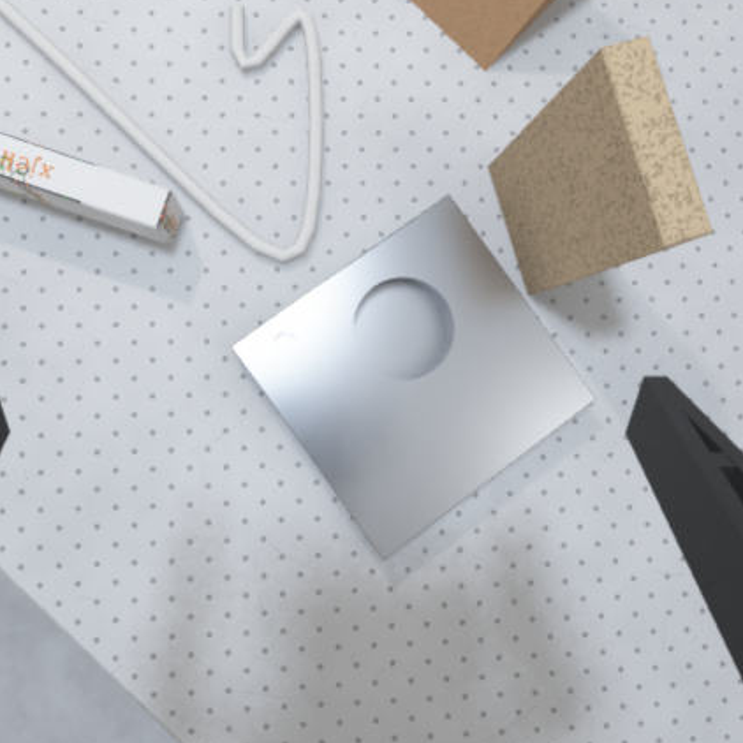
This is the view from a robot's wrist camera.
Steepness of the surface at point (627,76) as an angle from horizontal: 0 degrees
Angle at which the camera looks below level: 83 degrees
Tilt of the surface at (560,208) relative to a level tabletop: 90 degrees
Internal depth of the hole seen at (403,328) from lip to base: 1.3 centimetres
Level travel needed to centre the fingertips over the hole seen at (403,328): 4.8 centimetres
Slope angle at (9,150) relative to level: 0 degrees
